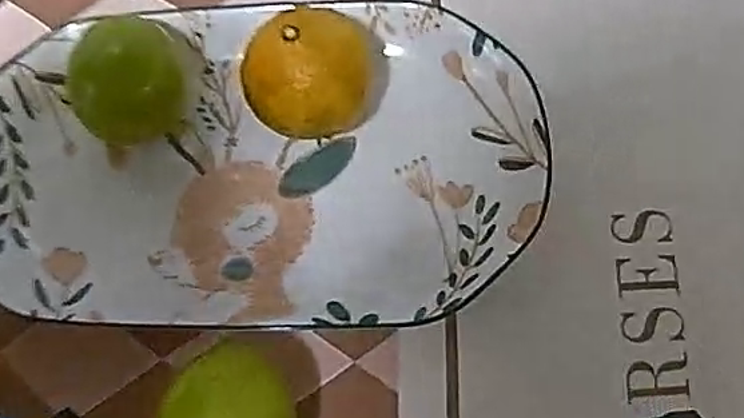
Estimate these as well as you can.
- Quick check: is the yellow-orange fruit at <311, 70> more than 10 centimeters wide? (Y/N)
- N.
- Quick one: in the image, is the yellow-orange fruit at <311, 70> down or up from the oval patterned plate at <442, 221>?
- Up.
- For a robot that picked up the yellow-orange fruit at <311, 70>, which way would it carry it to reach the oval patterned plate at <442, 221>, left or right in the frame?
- Right.
